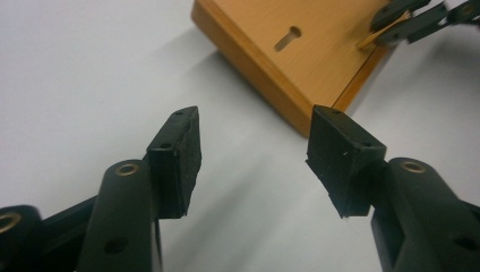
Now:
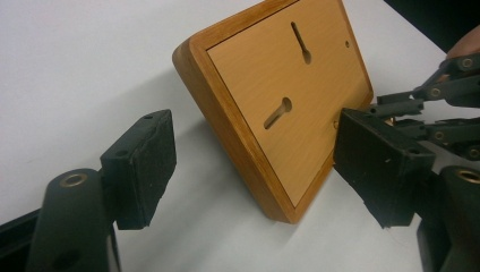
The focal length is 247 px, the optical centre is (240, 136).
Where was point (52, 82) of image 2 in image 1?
[108, 45]
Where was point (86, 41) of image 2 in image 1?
[129, 11]
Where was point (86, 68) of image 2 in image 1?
[132, 32]
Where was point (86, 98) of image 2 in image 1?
[136, 54]
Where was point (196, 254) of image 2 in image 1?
[242, 169]
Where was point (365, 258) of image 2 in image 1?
hidden
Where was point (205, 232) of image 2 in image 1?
[248, 153]
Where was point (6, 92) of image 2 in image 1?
[77, 56]
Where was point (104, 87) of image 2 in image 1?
[149, 45]
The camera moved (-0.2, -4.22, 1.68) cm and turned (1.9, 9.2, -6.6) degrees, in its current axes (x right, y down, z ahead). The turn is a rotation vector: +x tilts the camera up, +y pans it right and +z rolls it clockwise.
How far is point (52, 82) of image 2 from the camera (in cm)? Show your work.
Same point in image 1: (108, 45)
Lens distortion: small
With the camera's turn undone = (108, 45) rotated by (-1.9, -9.2, 6.6) degrees = (67, 27)
Disparity in y = 27 − 82 = -55 px
Pixels from centre = 27 − 136 = -109 px
Depth = (focal length × move down − pixels from centre × move ahead) ÷ disparity = (247 × (-4.22) − (-109) × 1.68) ÷ (-55) = (-1042.34 − (-183.12)) ÷ (-55) = -859.22 ÷ (-55) = 15.6 cm
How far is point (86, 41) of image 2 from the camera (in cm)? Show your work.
Same point in image 1: (129, 11)
Lens distortion: small
With the camera's turn undone = (129, 11) rotated by (-1.9, -9.2, 6.6) degrees = (96, -4)
Disparity in y = -4 − 41 = -45 px
Pixels from centre = -4 − 136 = -140 px
Depth = (focal length × move down − pixels from centre × move ahead) ÷ disparity = (247 × (-4.22) − (-140) × 1.68) ÷ (-45) = (-1042.34 − (-235.2)) ÷ (-45) = -807.14 ÷ (-45) = 17.9 cm
